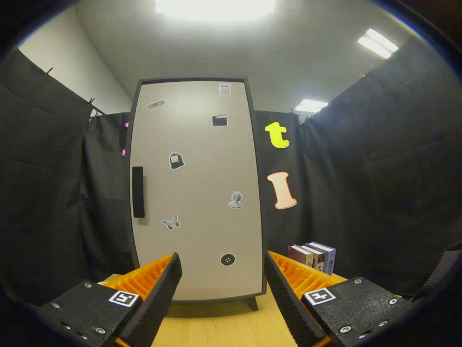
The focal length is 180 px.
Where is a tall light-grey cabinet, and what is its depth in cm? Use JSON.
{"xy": [198, 189], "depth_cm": 42.5}
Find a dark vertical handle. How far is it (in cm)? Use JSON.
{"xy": [138, 192], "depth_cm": 38.9}
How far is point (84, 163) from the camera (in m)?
1.03
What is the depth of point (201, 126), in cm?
45.0
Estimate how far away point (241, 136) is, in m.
0.46
